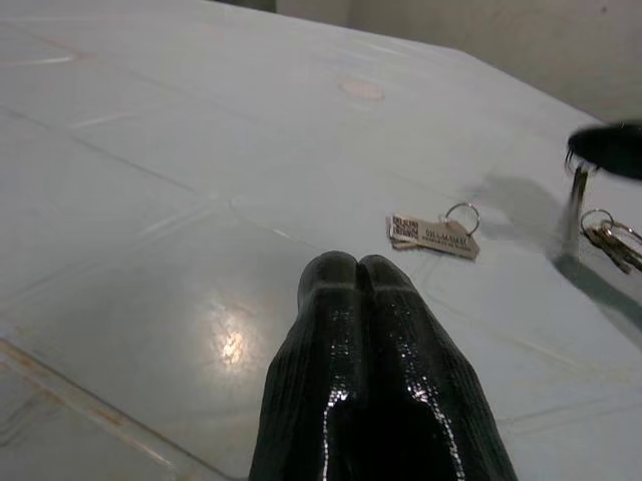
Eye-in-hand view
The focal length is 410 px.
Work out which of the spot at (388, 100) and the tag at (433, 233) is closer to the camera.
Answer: The tag at (433, 233)
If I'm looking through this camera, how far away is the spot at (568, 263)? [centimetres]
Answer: Approximately 24.1 centimetres
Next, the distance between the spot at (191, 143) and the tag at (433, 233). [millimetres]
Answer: Approximately 161 millimetres
